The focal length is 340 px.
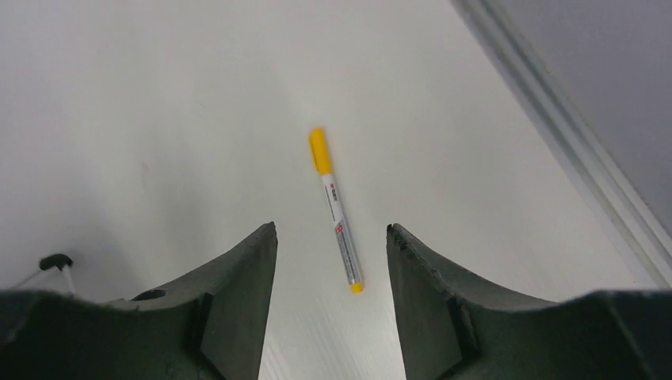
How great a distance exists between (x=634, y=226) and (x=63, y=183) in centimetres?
51.0

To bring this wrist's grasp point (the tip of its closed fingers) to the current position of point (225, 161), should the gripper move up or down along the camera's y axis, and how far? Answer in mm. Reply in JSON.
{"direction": "up", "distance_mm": 43}

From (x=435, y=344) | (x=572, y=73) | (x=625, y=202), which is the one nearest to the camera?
(x=435, y=344)

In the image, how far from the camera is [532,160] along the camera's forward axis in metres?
0.294

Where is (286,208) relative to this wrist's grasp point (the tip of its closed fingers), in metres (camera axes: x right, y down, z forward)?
(-0.040, -0.002, 0.148)

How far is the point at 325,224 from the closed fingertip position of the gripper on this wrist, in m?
0.143

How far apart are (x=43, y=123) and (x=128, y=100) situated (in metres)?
0.087

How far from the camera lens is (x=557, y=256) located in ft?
0.903

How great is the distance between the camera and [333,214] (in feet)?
0.960

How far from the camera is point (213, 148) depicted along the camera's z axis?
314 millimetres

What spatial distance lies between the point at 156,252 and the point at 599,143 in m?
0.408

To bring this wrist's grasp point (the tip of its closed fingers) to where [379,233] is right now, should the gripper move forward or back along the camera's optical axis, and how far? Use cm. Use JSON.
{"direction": "forward", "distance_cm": 13.8}

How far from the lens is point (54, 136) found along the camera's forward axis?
1.074 ft

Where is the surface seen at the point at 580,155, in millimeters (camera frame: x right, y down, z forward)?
(225, -33, 310)

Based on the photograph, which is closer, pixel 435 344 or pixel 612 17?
pixel 435 344

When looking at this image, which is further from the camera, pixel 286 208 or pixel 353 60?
pixel 353 60

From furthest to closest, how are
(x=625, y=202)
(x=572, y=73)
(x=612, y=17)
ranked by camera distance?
(x=572, y=73), (x=625, y=202), (x=612, y=17)

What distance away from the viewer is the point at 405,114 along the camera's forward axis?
0.310m

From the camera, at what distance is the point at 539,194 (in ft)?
0.943

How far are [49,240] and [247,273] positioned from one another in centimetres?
31.1

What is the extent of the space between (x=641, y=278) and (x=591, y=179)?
88 millimetres

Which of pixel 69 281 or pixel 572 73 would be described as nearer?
pixel 69 281

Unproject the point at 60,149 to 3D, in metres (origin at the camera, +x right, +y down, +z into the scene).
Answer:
(-0.261, -0.040, 0.324)

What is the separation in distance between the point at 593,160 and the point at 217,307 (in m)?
0.353

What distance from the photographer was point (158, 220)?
0.991ft

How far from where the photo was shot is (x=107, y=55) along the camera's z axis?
34.4 centimetres

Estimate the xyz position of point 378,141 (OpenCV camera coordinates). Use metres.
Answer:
(0.039, -0.045, 0.306)
